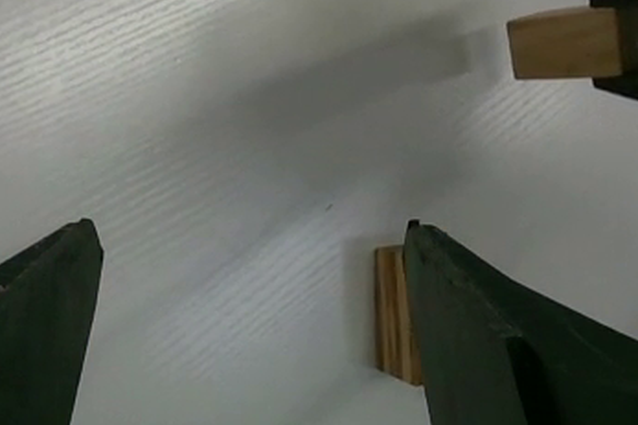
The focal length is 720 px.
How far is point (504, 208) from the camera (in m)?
0.389
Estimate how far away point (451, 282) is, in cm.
10.9
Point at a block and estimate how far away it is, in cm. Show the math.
Position in the image: (570, 43)
Edges: (583, 8), (583, 78)
Size in the image = 78 - 8 = 70 px
Real size ≈ 3.1 cm
Distance from the camera = focal length * real size / size in the image = 720 * 3.1 / 70 = 31.9 cm
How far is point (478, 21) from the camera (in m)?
0.377
